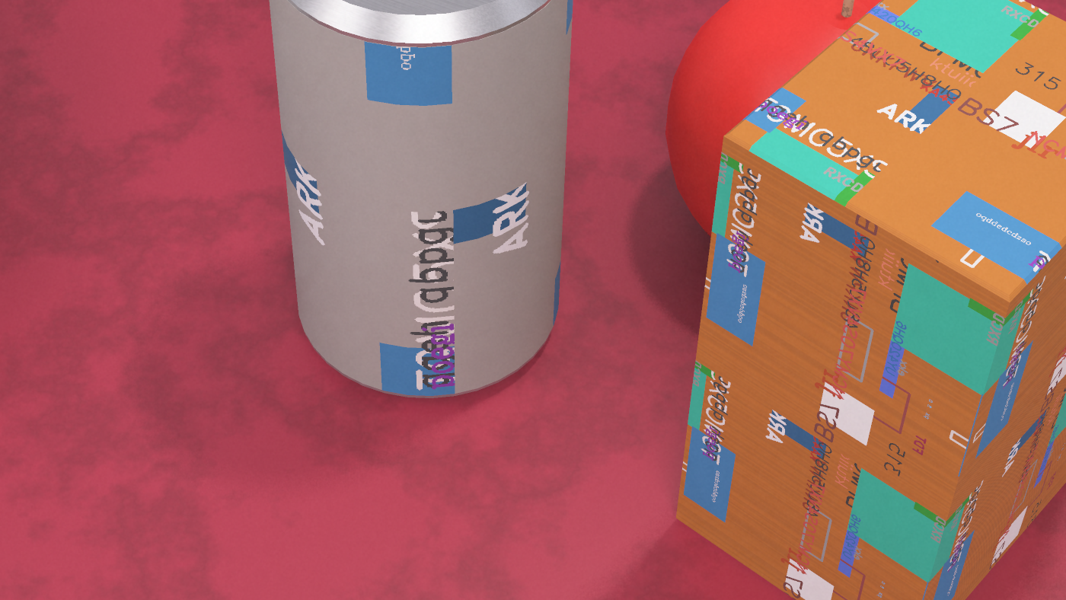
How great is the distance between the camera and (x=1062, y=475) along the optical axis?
0.491 m

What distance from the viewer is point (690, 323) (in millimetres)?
531

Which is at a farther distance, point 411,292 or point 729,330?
point 411,292

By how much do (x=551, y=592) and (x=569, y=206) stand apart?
0.402 feet

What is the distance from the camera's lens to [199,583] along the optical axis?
47.5 centimetres

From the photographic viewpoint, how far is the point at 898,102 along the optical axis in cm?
40.3

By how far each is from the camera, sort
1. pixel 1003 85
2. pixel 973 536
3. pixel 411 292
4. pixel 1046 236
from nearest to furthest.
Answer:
pixel 1046 236, pixel 1003 85, pixel 973 536, pixel 411 292

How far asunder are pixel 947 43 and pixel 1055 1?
0.219 meters

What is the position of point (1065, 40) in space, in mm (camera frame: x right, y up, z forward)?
(106, 52, 416)

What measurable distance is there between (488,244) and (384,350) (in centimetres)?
4.3

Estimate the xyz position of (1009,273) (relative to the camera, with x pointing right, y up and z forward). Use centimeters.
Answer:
(8.5, 0.5, 37.4)

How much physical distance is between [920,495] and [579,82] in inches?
8.16

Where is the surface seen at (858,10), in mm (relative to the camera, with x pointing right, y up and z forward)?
(78, 69, 499)

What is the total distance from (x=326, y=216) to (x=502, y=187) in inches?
1.64

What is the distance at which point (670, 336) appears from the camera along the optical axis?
1.730 feet

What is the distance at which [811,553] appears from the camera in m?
0.459

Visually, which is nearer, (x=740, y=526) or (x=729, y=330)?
(x=729, y=330)

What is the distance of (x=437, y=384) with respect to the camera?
504 mm

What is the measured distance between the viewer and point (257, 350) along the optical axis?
52.1 centimetres

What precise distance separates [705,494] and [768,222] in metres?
0.093

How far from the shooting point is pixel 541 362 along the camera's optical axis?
0.521 meters

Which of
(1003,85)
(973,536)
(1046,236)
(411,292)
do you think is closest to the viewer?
(1046,236)
